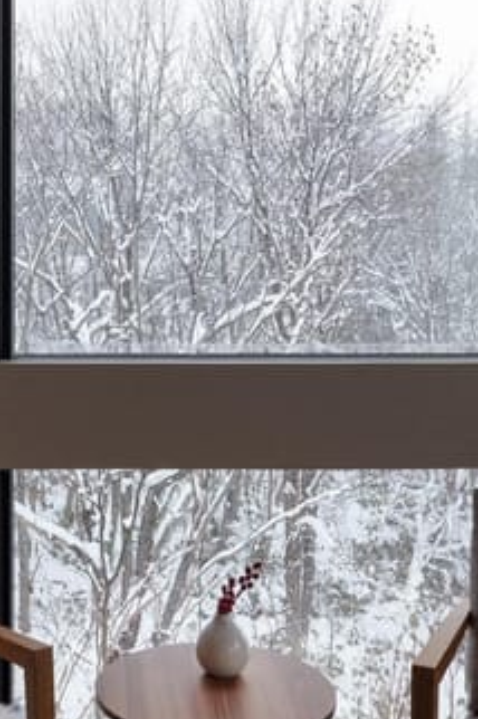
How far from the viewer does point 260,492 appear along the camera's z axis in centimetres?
281

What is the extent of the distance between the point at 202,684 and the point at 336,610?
666 millimetres

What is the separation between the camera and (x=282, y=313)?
277 centimetres

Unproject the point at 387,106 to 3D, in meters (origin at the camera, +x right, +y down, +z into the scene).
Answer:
(0.38, -0.65, 2.74)

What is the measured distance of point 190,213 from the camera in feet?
8.88

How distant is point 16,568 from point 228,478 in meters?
0.60

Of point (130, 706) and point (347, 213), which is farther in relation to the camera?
point (347, 213)

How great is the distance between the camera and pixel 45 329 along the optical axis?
2704 millimetres

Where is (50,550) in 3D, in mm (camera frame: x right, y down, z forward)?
(-489, 491, 2775)

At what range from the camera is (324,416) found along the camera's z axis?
8.79 feet

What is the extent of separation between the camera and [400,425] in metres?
2.70

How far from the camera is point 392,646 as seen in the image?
114 inches

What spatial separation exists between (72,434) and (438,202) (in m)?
1.10

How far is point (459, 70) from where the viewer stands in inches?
109

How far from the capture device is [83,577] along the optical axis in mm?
2790

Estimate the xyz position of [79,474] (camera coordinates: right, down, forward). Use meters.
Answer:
(-0.41, 0.29, 2.76)

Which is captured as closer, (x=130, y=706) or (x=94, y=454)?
(x=130, y=706)

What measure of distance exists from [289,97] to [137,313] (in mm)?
673

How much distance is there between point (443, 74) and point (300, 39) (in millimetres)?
378

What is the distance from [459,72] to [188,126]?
71 cm
